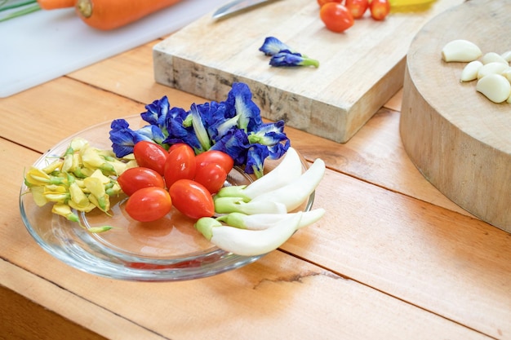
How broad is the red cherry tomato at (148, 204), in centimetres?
2.6
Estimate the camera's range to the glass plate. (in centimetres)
83.9
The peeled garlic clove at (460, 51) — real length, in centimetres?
3.6
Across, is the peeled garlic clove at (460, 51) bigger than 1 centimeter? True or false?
True.
